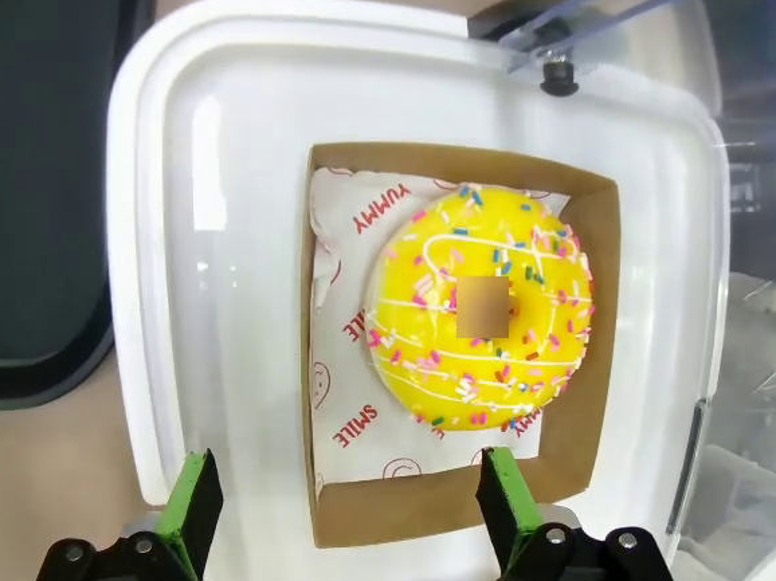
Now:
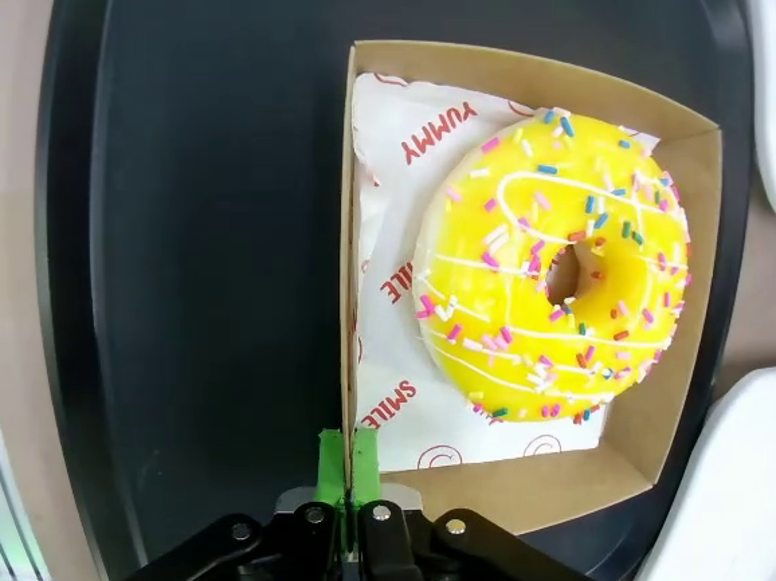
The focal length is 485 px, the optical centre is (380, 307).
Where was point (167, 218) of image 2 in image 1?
out of view
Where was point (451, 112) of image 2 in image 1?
moved
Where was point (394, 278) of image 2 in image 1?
moved
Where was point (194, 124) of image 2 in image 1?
out of view
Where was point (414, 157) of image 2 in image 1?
moved
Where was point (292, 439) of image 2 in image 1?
out of view
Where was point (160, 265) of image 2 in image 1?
out of view
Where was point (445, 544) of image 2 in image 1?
on the gripper
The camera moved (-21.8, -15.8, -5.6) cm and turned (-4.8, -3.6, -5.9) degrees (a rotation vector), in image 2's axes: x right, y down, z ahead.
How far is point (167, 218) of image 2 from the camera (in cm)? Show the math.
In image 1: out of view, so can't triangulate
Estimated depth ≈ 13.9 cm
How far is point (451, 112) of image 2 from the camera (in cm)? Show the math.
In image 1: it moved, so can't triangulate
Estimated depth ≈ 13.3 cm
